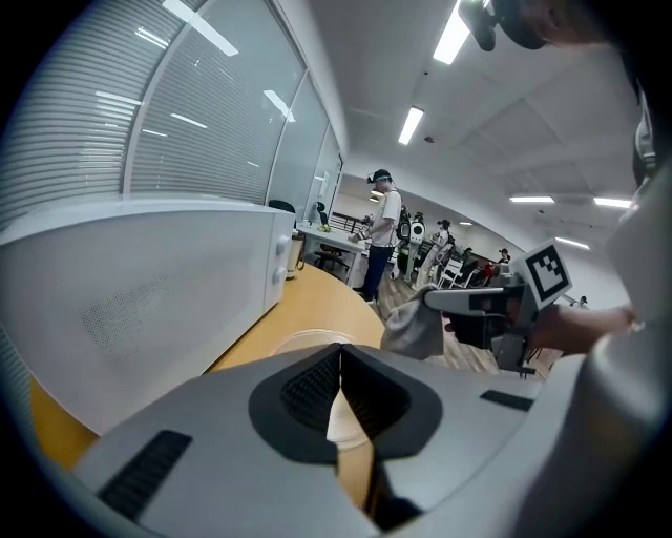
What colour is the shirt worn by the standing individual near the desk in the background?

The shirt is white.

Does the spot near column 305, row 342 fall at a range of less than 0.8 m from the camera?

yes

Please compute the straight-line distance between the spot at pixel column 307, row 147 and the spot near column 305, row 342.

~2.1 m

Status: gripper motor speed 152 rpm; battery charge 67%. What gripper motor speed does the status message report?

152 rpm

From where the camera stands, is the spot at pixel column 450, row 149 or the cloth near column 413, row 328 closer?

the cloth near column 413, row 328

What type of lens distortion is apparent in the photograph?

The photograph shows strong fisheye distortion, with curved lines and dark corners.

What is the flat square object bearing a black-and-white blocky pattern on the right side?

A fiducial marker

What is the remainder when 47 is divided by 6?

The remainder when 47 is divided by 6 is 5.

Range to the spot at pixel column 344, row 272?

~2.9 m

